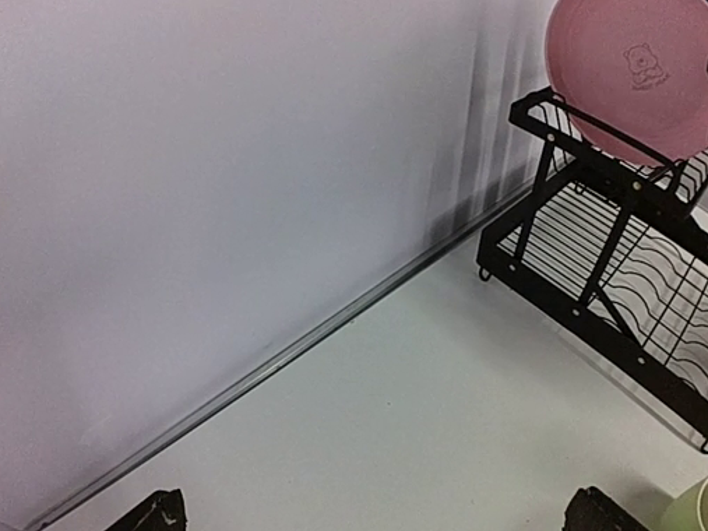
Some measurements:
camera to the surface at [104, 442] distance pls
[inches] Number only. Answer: 17.2
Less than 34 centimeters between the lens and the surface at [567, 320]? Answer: No.
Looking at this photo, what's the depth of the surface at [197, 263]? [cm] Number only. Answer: 41.3
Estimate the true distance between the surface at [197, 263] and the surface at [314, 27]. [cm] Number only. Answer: 22.7
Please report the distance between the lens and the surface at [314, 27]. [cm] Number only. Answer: 35.2
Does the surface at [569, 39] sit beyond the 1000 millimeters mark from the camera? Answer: No.
